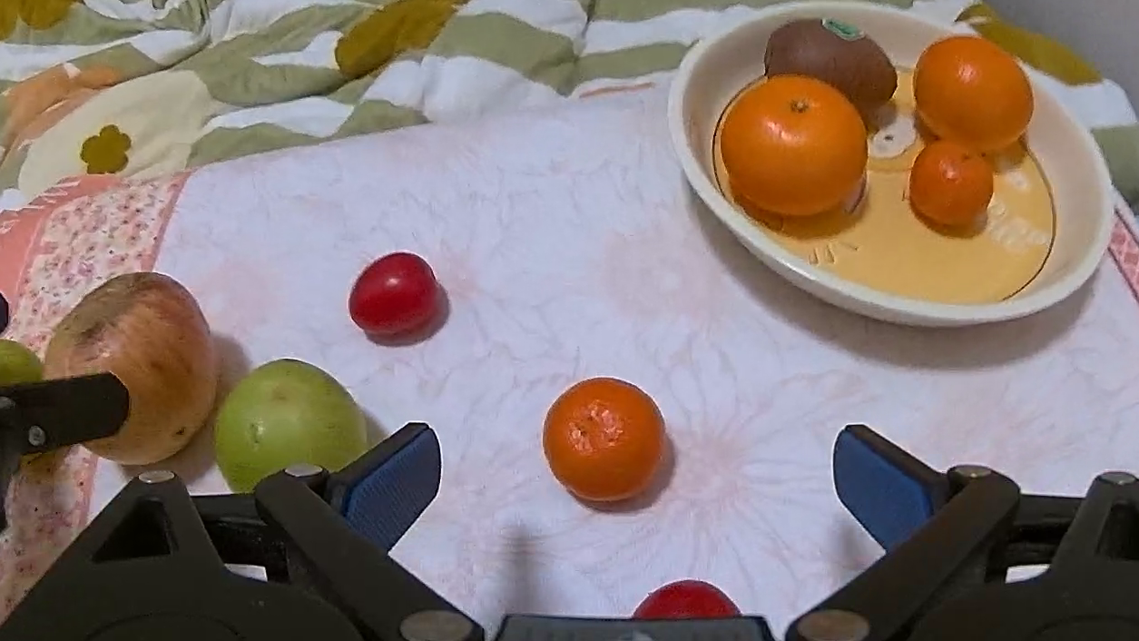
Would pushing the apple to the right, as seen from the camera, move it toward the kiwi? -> Yes.
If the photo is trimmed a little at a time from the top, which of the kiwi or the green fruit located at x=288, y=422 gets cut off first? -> The kiwi.
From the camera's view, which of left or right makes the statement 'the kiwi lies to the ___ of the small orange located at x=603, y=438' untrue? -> Left.
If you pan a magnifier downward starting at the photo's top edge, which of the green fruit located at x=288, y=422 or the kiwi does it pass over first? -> The kiwi.
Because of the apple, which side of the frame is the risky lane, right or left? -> Left.
